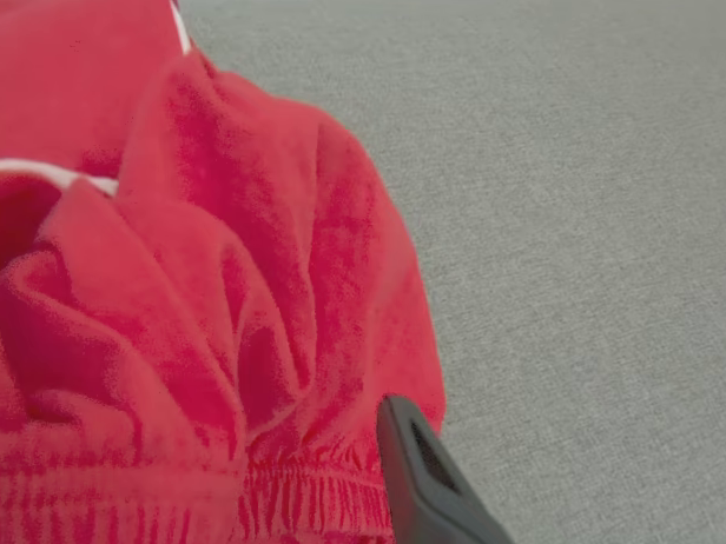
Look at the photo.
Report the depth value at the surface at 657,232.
316 millimetres
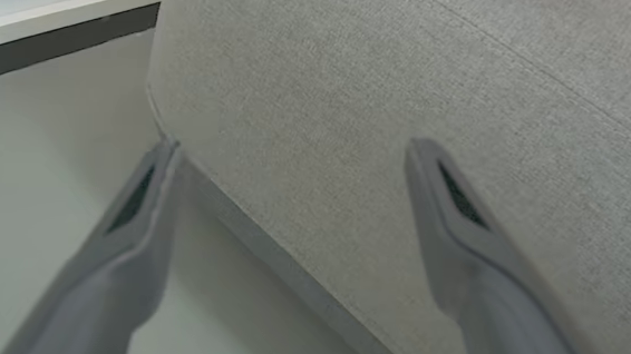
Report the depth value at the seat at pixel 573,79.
286 millimetres
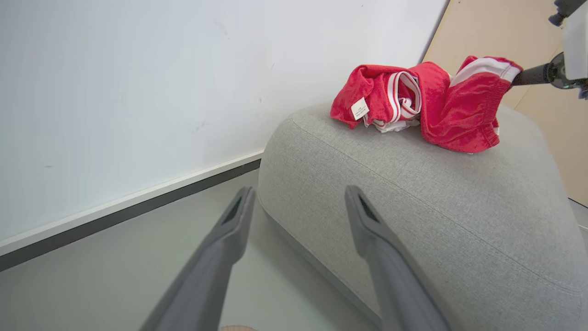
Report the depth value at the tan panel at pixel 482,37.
1069 millimetres
